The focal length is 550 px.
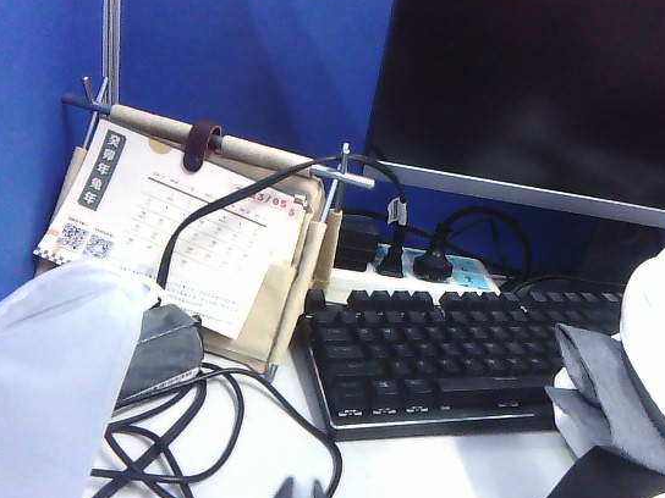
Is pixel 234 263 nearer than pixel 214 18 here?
Yes

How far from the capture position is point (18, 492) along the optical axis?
0.826ft

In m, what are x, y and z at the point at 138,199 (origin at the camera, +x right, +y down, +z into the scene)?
(-0.141, -0.036, 0.414)

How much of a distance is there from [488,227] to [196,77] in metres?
0.335

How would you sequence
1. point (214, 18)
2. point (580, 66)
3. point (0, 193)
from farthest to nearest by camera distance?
point (214, 18), point (580, 66), point (0, 193)

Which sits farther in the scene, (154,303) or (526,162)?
(526,162)

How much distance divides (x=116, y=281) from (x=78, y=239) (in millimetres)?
80

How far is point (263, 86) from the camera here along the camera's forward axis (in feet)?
1.827

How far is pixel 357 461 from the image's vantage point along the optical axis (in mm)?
338

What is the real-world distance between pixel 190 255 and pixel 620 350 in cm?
29.6

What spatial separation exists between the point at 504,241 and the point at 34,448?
47.7 centimetres

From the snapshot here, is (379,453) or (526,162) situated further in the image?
(526,162)

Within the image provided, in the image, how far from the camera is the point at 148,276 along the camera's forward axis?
0.403 metres

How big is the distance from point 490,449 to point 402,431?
0.062m

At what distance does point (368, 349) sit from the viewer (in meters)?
0.396

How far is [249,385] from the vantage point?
38.7 centimetres

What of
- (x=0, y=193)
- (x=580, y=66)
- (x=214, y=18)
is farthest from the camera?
(x=214, y=18)

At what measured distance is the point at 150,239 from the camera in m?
0.408

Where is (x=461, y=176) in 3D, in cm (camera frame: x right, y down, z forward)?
(10.8, -6.1, 46.3)

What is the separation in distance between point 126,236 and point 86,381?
13.5cm

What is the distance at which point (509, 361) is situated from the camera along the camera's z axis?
1.329 feet

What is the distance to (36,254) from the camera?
40.8 cm

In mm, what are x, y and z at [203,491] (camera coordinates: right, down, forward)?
(-70, 132, 302)
